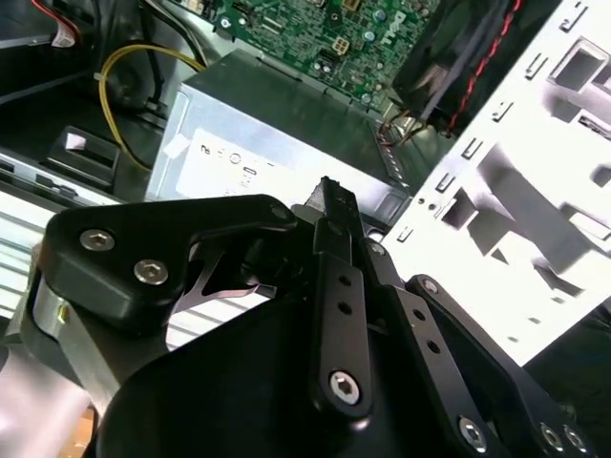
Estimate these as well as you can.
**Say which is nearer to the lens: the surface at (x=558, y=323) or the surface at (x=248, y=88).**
The surface at (x=248, y=88).

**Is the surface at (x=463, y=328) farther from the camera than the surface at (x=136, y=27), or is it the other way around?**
The surface at (x=136, y=27).

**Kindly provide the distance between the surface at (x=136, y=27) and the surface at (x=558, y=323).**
22.9 in.

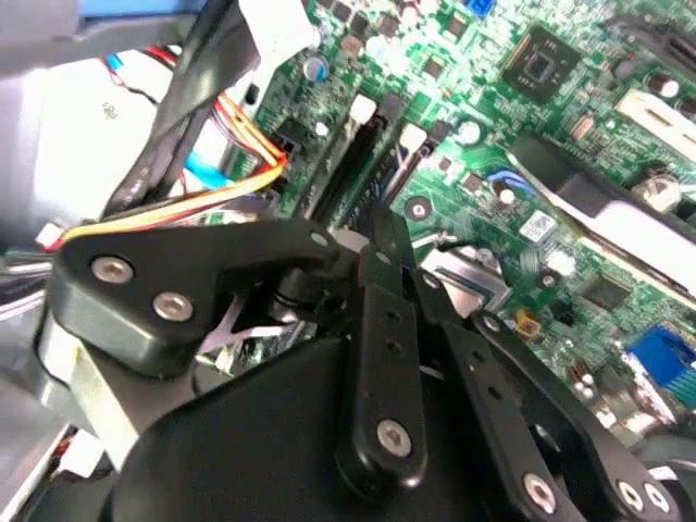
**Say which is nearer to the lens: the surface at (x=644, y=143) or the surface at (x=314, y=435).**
The surface at (x=314, y=435).

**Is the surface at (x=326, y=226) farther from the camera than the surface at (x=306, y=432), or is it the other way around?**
The surface at (x=326, y=226).

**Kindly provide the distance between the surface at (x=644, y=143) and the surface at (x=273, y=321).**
6.5 in.

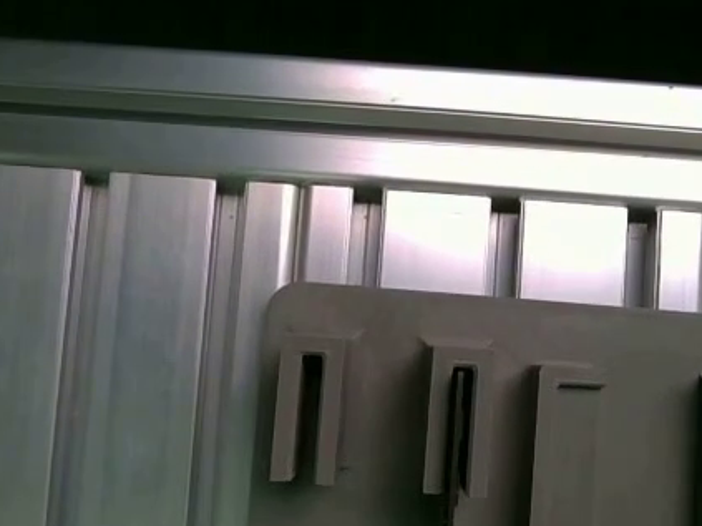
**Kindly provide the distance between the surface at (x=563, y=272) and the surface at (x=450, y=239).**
1.3 in.

